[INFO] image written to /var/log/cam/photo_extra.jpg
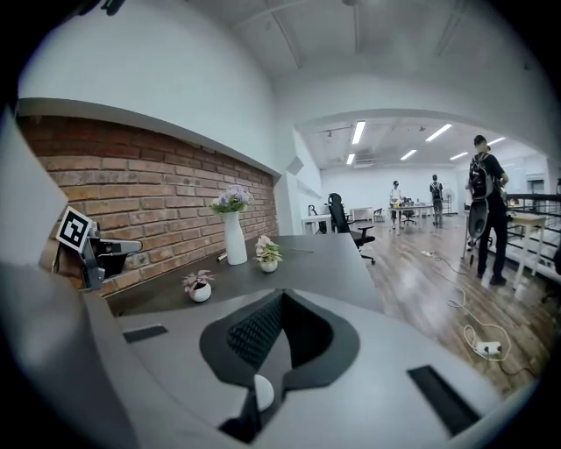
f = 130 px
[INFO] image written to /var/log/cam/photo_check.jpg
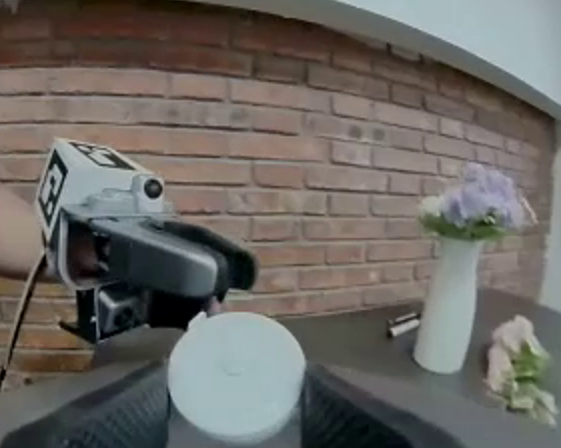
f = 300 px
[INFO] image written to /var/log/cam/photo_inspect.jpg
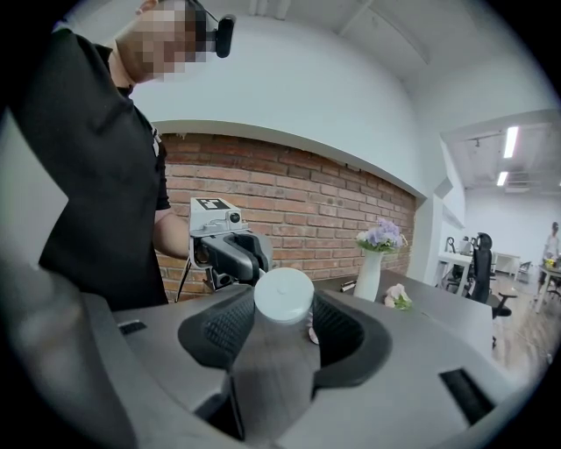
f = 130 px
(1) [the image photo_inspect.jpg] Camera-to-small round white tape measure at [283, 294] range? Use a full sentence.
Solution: In camera coordinates, the small round white tape measure at [283, 294] has a depth of 0.10 m.
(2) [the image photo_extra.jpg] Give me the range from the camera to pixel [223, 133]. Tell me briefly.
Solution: Pixel [223, 133] has a depth from the camera of 0.70 m.
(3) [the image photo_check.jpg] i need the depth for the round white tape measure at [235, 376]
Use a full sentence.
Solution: The camera is separated from the round white tape measure at [235, 376] by 0.10 m.
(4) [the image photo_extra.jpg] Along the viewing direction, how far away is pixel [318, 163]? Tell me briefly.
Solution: The camera depth at pixel [318, 163] is 5.26 m.
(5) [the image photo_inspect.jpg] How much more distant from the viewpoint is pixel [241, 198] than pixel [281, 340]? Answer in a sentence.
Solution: The depth of pixel [241, 198] minus the depth of pixel [281, 340] comes out to 0.28 m.
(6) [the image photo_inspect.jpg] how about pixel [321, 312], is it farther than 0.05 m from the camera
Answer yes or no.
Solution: yes
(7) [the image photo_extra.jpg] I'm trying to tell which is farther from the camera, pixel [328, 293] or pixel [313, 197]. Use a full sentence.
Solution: Looking at pixel [328, 293] and pixel [313, 197], the one further back is pixel [313, 197].
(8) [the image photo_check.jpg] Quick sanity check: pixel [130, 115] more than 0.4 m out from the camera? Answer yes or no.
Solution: yes
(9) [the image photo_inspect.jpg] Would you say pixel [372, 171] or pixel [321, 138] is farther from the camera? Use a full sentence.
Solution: Measured from the camera, the farther of pixel [372, 171] and pixel [321, 138] is pixel [372, 171].
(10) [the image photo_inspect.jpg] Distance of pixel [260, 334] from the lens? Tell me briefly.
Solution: The image puts pixel [260, 334] at a depth of 0.30 m.
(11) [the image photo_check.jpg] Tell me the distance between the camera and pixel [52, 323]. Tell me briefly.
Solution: The image puts pixel [52, 323] at a depth of 0.50 m.
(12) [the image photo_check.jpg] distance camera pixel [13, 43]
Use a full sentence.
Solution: By my estimate, pixel [13, 43] is 0.40 m from the camera.
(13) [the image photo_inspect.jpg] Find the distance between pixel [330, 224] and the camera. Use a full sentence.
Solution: From where the picture was taken, pixel [330, 224] is about 0.71 m away.
